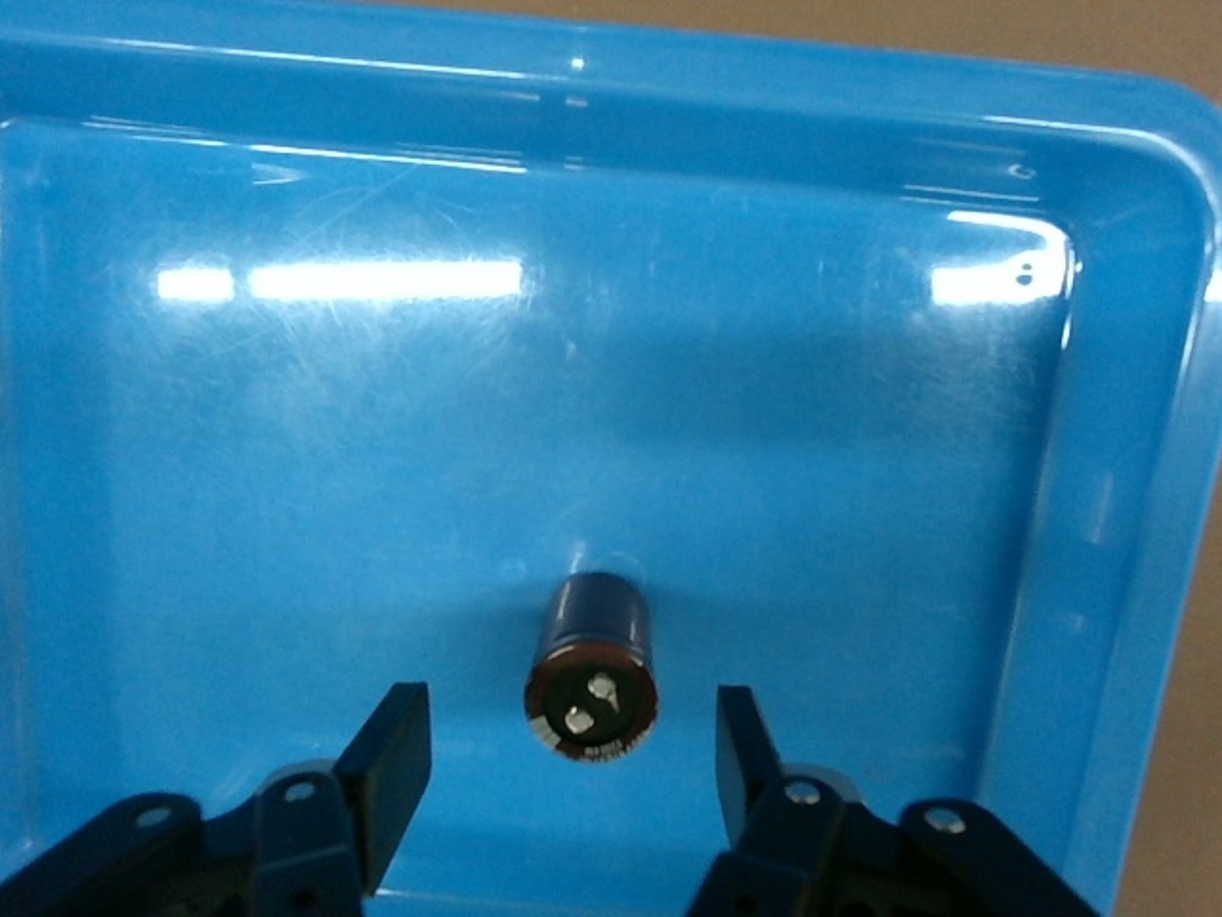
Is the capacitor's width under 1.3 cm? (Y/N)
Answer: N
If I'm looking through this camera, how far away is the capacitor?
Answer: 16.0 cm
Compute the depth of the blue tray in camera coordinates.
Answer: 17.9 cm
